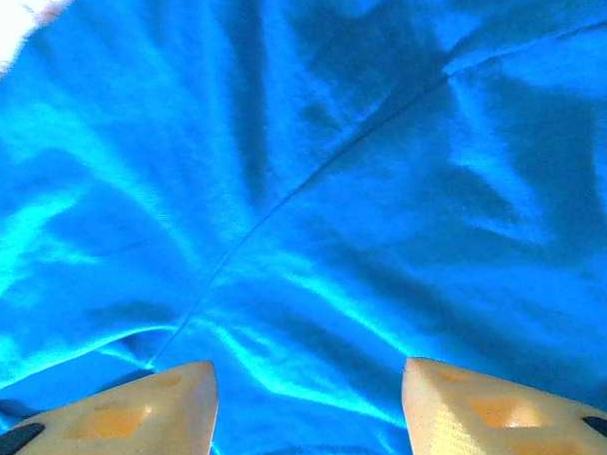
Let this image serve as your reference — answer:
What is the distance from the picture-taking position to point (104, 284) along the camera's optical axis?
171mm

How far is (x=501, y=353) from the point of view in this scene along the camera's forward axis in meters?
0.122

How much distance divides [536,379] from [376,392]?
5.2cm

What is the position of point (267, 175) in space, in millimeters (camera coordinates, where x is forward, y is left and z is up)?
(127, 11, 17)

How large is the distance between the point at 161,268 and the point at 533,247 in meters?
0.132

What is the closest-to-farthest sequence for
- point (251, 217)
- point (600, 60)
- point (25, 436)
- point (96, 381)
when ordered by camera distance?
point (25, 436) → point (600, 60) → point (251, 217) → point (96, 381)

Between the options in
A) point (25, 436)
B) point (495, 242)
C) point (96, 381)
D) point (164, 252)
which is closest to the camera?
point (25, 436)

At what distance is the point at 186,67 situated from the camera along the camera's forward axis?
4.64 inches

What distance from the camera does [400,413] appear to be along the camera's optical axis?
0.449 ft

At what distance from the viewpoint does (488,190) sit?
107 mm

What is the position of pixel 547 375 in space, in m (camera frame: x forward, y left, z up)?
(0.120, -0.076, -0.046)

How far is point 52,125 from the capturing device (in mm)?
143

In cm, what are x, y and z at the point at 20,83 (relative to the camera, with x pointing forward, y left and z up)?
(14.3, 10.4, 5.3)

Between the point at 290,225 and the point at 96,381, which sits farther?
the point at 96,381

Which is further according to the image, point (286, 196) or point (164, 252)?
point (164, 252)

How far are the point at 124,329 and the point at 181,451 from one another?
113 millimetres

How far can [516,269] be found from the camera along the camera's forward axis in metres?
0.113

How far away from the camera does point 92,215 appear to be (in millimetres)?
162

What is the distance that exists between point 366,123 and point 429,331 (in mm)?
70

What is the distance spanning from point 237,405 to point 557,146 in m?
0.156

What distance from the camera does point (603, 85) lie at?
3.51 inches

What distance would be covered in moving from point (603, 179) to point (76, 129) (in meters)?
0.165
